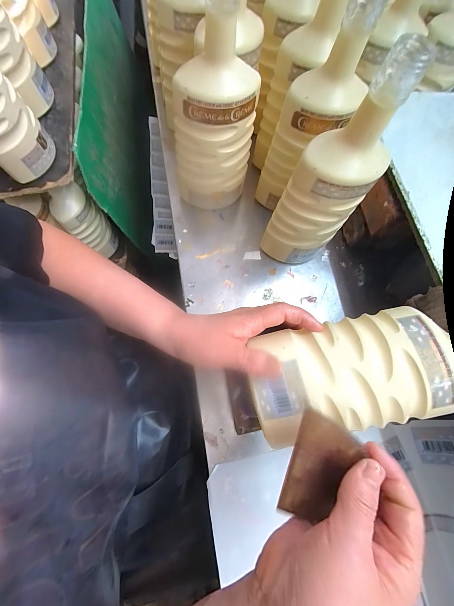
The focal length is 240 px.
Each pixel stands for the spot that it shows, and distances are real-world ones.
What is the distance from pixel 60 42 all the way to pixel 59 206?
29.9 centimetres

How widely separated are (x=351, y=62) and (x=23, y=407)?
41.0 cm

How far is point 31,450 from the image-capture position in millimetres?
152

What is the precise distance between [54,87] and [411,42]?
54.0 cm

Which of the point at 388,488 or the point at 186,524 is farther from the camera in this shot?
the point at 186,524

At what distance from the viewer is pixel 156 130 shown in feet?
2.012

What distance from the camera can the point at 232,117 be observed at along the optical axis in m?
0.276

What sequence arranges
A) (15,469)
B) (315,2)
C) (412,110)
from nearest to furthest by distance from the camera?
(15,469) → (315,2) → (412,110)

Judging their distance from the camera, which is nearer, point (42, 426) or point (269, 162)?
point (42, 426)

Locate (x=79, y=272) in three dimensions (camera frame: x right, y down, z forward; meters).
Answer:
(-0.159, -0.033, 0.264)

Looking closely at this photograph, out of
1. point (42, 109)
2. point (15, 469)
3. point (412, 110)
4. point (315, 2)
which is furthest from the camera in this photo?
point (42, 109)

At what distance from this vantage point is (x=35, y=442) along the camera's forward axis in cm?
15.4

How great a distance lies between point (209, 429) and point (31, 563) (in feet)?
0.667

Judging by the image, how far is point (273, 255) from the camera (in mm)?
388

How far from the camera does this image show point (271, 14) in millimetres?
311

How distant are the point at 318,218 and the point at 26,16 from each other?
1.819 feet

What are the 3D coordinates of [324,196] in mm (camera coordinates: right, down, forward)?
(103, -112, 258)

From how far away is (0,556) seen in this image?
0.411 feet

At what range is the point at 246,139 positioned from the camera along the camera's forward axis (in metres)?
0.318

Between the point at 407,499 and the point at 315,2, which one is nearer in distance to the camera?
the point at 407,499

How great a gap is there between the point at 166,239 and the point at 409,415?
1.693 feet

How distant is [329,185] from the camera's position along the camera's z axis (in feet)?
0.804

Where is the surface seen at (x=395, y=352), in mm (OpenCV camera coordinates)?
(144, 42, 208)
